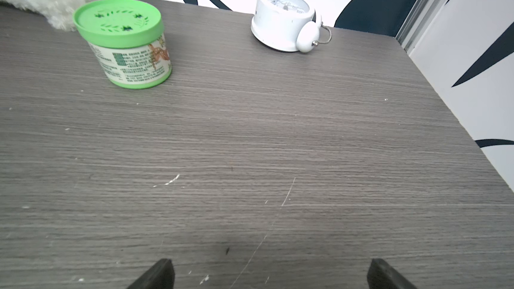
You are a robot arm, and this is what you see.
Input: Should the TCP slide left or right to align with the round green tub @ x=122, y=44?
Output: left
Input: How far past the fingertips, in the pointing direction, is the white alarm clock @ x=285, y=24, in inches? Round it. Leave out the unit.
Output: 10
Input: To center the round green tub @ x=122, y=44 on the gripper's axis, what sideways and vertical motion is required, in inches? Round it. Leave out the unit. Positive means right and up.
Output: -5, 4
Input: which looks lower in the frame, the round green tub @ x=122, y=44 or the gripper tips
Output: the gripper tips
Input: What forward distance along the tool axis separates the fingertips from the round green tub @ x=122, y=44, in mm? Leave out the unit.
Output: 129
